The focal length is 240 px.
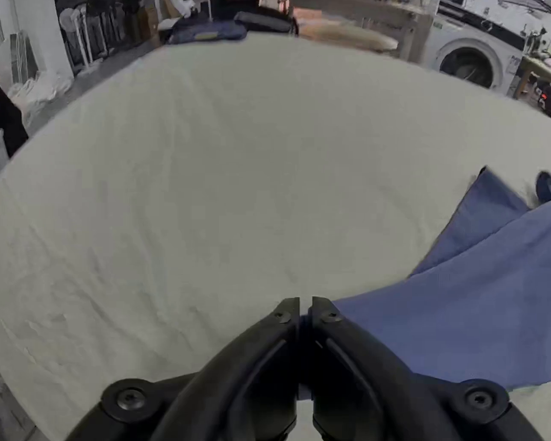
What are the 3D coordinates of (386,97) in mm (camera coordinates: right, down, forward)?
(243, -269, 451)

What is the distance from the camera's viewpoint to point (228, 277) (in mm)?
233

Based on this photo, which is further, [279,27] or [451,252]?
[279,27]

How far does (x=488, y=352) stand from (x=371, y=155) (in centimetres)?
29.6

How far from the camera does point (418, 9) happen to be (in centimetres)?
81.4

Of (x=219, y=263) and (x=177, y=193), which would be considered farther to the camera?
(x=177, y=193)

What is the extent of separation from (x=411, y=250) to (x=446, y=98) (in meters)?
0.524

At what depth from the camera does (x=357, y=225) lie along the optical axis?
26.7 cm

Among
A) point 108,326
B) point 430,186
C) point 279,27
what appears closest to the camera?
point 108,326

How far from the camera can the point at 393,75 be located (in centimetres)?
54.1

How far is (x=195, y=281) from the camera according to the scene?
0.754ft

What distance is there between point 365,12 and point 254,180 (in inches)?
55.42

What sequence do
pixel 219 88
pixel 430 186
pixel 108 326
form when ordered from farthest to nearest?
pixel 219 88 > pixel 430 186 > pixel 108 326

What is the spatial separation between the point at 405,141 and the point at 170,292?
40.3 cm

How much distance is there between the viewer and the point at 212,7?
1.093 meters

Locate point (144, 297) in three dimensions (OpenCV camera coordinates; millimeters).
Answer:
(-131, 79, 217)

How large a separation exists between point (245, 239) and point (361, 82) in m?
0.483

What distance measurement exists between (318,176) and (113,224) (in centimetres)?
26.8

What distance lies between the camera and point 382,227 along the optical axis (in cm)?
26.4

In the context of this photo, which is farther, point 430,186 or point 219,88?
point 219,88

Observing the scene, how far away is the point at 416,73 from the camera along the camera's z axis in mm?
580

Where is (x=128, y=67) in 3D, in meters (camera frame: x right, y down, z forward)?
(-0.469, -0.447, 0.564)

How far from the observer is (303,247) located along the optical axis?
253mm
